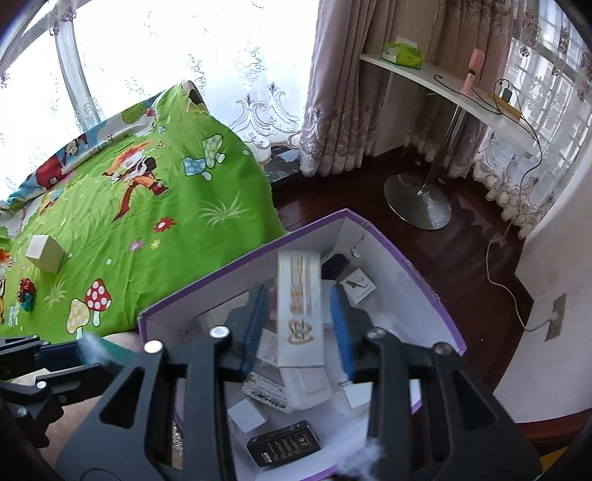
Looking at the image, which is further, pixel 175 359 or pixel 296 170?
pixel 296 170

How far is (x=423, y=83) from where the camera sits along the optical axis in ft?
1.67

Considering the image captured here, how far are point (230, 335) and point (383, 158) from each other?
56.48 inches

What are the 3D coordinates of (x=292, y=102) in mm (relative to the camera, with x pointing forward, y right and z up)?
(938, -33, 595)

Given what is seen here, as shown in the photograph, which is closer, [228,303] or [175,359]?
[175,359]

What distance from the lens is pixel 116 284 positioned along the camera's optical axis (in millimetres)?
224

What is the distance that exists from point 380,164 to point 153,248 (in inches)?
52.85

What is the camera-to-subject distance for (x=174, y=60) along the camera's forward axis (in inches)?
19.16

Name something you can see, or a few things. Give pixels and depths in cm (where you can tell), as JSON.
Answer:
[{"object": "flat black box", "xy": [285, 444]}, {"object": "open purple-rimmed white bin", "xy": [407, 266], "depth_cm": 24.8}, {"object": "small red toy", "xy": [26, 291]}, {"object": "plain beige box", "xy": [44, 254]}]

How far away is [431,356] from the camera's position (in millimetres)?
63

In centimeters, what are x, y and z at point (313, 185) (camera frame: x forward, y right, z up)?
(118.3, 7.2, 24.2)

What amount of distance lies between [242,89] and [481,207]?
1528 mm

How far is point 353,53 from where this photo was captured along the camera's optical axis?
2.018 ft

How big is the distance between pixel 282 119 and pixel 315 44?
416 millimetres

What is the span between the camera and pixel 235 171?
12.08 inches

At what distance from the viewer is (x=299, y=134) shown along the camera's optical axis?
3.524 ft

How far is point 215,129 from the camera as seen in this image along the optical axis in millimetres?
315

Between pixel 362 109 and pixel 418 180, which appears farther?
pixel 418 180
